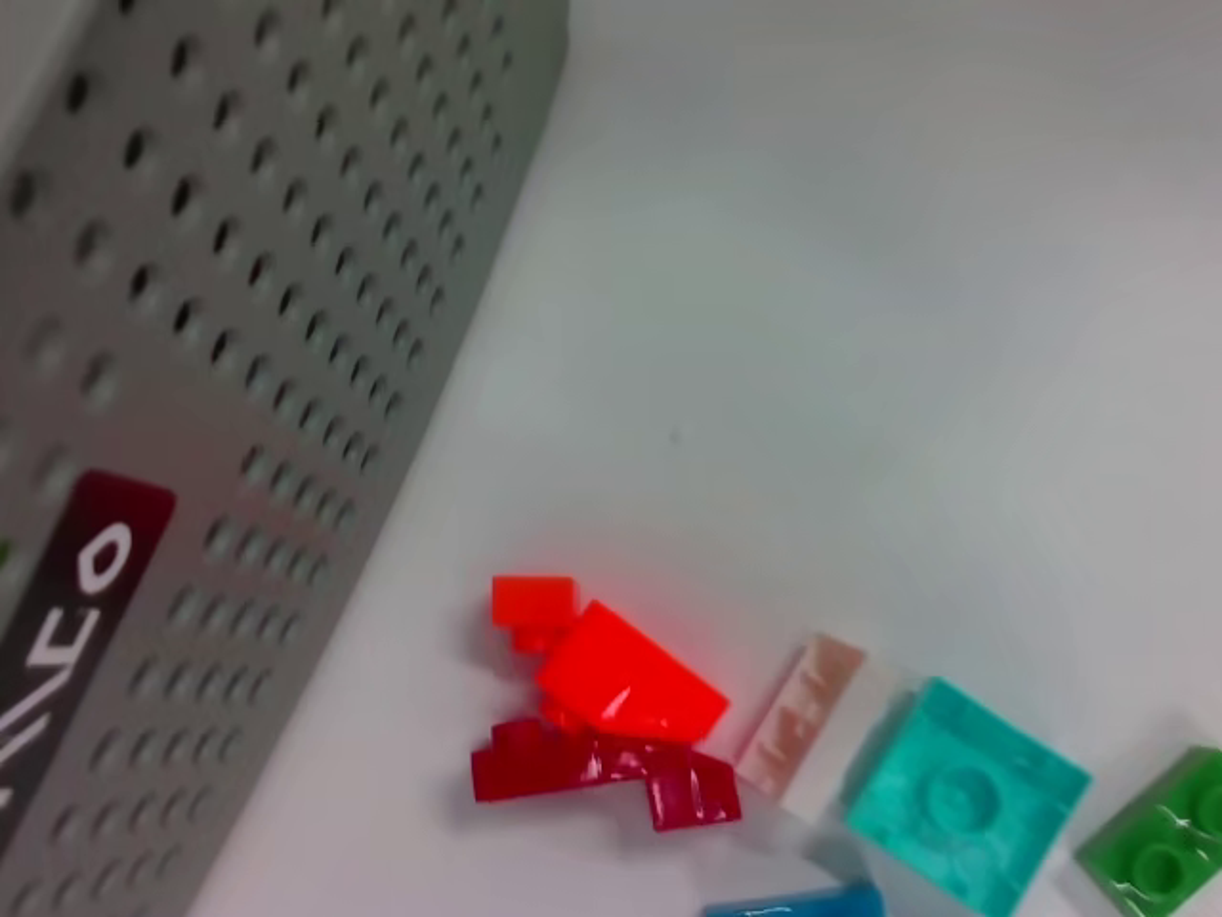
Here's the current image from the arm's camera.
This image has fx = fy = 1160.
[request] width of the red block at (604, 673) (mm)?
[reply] 19 mm, roughly.
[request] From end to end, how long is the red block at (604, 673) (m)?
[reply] Roughly 0.030 m.
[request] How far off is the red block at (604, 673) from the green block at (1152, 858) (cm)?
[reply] Best guess: 10.1 cm.
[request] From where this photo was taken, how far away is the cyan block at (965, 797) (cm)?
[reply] Close to 21.0 cm.
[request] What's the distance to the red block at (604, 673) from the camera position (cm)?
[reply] About 21.2 cm from the camera.
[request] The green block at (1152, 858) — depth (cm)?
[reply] It's 20.5 cm away.
